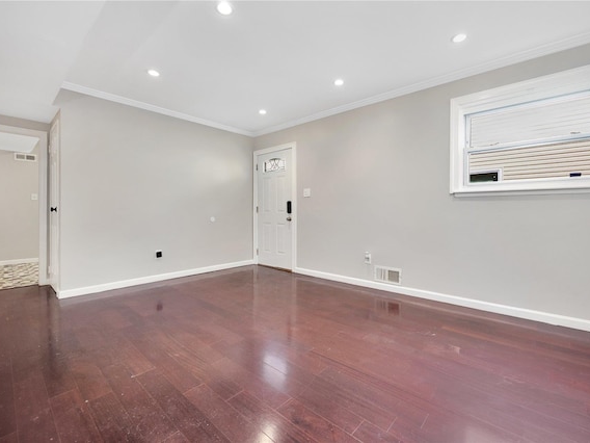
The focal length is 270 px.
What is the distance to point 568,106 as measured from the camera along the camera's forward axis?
238 cm

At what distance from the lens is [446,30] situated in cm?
223

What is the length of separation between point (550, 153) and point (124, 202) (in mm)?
4988

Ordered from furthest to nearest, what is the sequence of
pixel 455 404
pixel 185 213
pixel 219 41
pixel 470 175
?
pixel 185 213 → pixel 470 175 → pixel 219 41 → pixel 455 404

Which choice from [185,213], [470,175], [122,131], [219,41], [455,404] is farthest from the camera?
[185,213]

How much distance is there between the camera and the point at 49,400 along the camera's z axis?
1.57 metres

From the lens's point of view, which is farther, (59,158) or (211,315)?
(59,158)

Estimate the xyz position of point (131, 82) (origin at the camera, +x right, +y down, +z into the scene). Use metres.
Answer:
(-1.93, -1.64, 3.25)

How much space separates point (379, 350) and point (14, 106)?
4827 millimetres

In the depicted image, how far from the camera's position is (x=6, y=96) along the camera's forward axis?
3.04m

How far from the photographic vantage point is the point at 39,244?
4018 millimetres

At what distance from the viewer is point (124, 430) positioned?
4.39 feet

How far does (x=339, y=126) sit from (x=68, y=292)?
4.18 meters

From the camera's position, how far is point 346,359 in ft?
6.36

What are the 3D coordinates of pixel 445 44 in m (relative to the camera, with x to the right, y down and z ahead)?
(1.38, -1.62, 2.41)

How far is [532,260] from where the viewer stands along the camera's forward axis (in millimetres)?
2516

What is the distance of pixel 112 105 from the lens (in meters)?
3.67

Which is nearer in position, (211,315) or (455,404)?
(455,404)

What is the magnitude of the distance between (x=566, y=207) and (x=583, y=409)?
1750 millimetres

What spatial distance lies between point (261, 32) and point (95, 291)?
3636 millimetres

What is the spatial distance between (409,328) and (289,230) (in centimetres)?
273

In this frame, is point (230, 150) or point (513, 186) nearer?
point (513, 186)

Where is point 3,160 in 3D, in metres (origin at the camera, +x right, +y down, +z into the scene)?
(-5.80, -1.21, 5.57)
